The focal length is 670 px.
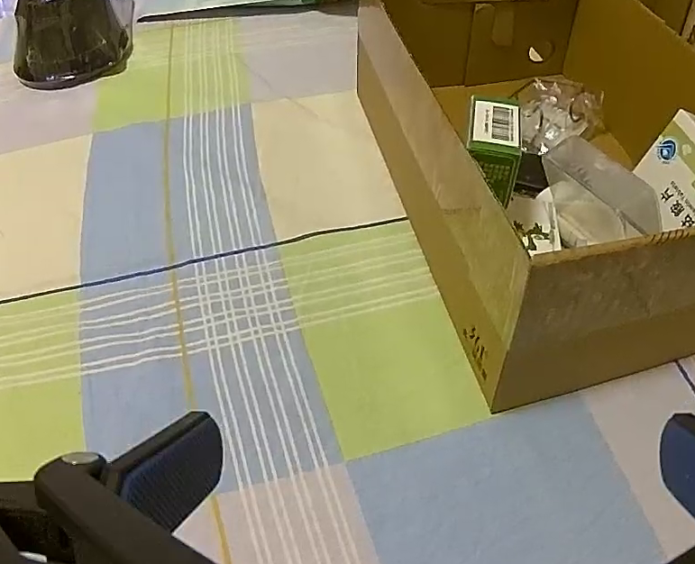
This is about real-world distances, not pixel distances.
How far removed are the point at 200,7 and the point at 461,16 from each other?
30.1 cm

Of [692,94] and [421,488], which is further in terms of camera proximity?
[692,94]

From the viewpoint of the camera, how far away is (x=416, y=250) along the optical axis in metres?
0.465

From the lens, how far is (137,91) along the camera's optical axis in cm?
59.4

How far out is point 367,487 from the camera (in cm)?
35.1

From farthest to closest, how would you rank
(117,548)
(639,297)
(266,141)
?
(266,141) → (639,297) → (117,548)

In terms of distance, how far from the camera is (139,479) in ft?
0.358

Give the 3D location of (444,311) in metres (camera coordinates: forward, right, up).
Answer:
(0.430, 0.062, -0.019)

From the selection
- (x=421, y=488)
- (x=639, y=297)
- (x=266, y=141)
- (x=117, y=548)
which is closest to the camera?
(x=117, y=548)

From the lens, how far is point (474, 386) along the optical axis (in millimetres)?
392

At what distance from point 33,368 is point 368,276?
232 mm

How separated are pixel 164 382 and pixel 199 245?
0.113 m

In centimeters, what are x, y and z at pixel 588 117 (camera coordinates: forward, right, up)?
(53.4, 20.3, 14.1)

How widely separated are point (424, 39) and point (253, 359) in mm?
316

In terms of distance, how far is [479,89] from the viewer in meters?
0.594

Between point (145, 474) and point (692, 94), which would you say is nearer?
point (145, 474)

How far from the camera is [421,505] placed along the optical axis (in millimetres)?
343

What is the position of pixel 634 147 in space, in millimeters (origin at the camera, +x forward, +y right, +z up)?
(518, 238, 113)

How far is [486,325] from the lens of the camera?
0.353 metres

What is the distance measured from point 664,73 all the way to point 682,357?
219 mm

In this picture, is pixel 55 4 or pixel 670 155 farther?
pixel 55 4

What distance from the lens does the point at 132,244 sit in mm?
470

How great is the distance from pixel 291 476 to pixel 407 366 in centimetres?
9.9
